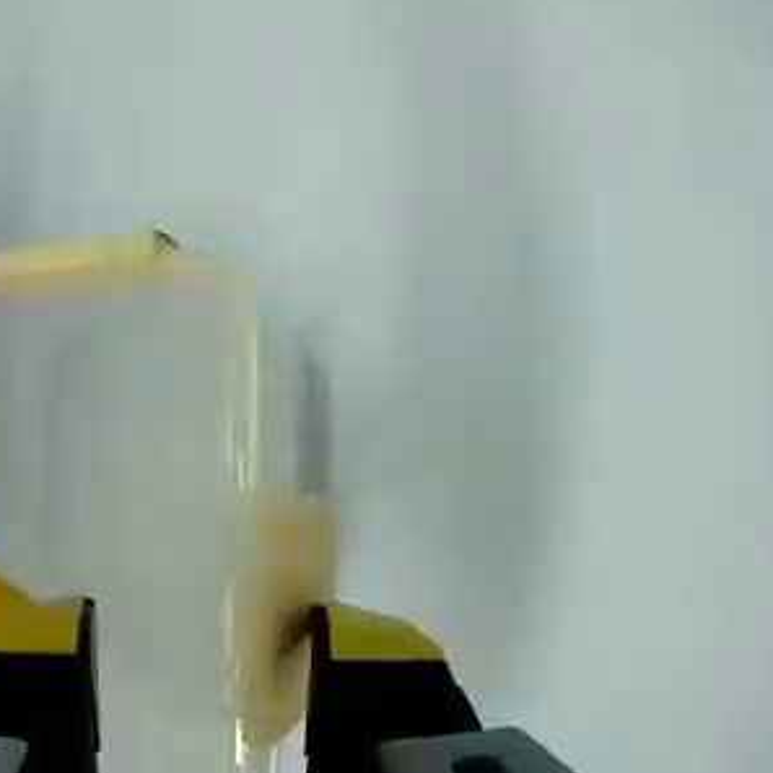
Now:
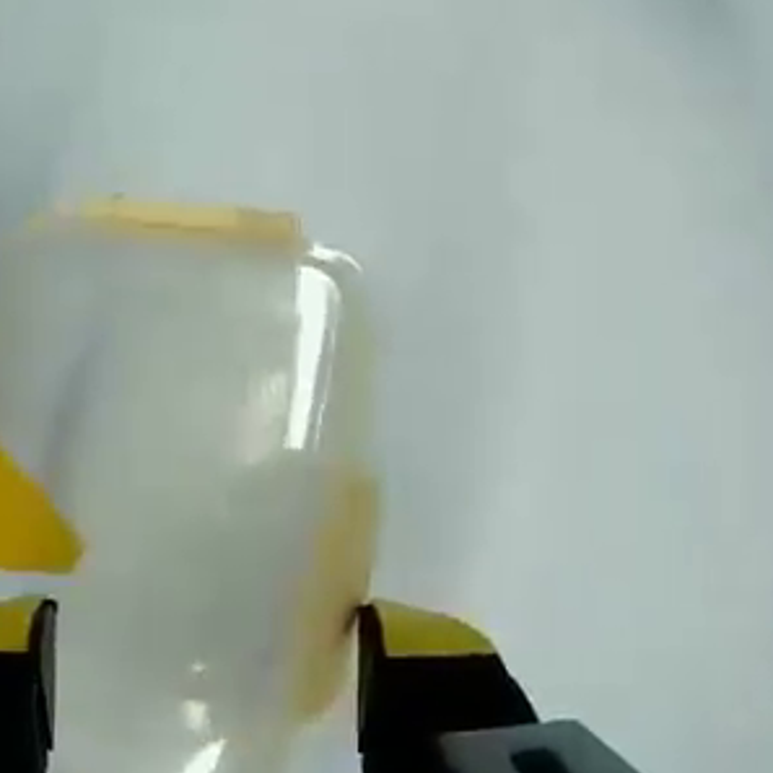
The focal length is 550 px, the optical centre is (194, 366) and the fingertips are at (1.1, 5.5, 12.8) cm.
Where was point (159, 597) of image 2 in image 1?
[136, 628]
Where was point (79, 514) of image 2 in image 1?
[44, 572]
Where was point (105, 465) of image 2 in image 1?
[68, 511]
